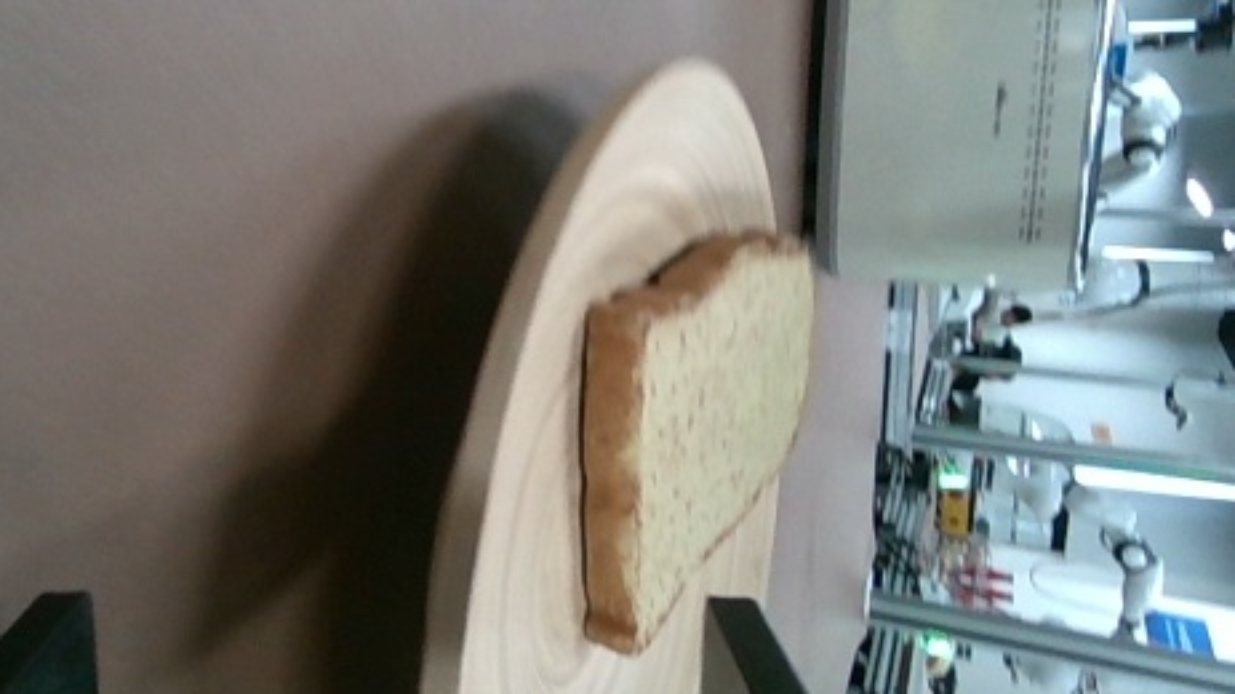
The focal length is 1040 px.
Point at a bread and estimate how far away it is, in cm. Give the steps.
Pixel: (697, 428)
Endpoints: (678, 598), (705, 238)
Span in the image = sqrt((705 - 678)**2 + (598 - 238)**2) = 361 px
Actual span ~ 10.7 cm
Depth = focal length * actual span / span in the image = 1040 * 10.7 / 361 = 30.8 cm
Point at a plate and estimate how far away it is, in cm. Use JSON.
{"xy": [588, 681], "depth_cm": 28.3}
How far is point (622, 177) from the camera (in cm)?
24.9
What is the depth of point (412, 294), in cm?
24.6
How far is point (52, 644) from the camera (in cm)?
13.7
